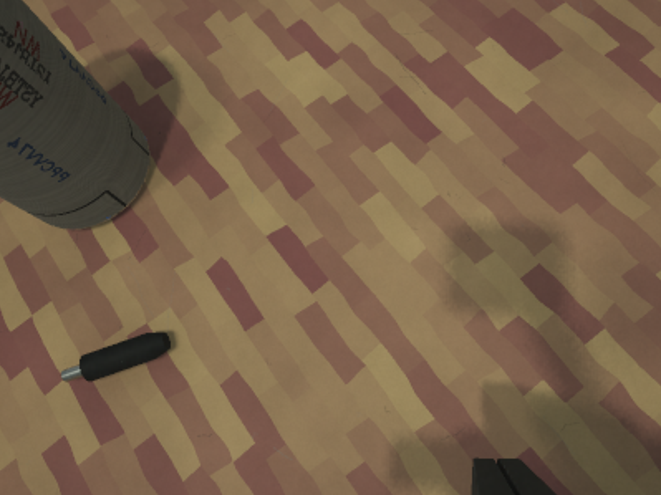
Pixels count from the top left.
farther item, the spot at pixel [569, 191] vs the can seen at [22, 101]:
The spot at pixel [569, 191]
Euclidean the plug seen at [118, 356]–the can seen at [22, 101]:
10.6 cm
the plug seen at [118, 356] depth:
22.7 cm
the spot at pixel [209, 58] z-depth:
28.8 cm
